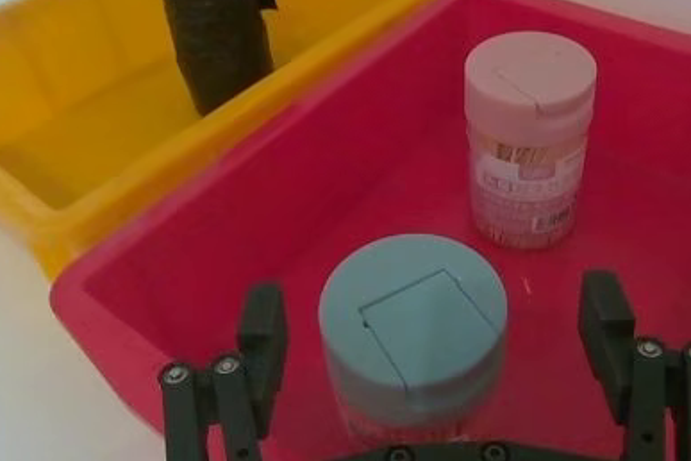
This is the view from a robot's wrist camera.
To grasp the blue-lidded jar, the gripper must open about 0.046 metres.
